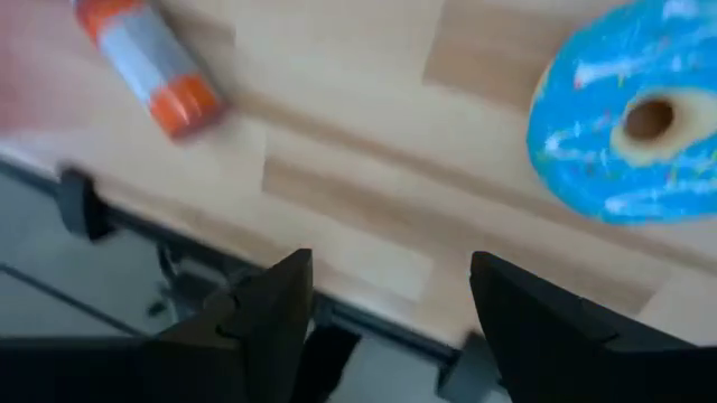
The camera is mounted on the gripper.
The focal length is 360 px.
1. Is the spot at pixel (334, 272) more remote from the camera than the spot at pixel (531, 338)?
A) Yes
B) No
A)
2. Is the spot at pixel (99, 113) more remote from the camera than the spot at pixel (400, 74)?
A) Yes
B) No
A)
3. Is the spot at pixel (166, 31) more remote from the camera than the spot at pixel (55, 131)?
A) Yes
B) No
B)
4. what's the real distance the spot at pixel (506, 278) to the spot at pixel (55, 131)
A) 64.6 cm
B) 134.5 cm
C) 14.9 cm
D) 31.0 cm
D)
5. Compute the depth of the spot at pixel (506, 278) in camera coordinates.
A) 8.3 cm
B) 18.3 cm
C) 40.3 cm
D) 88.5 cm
A)
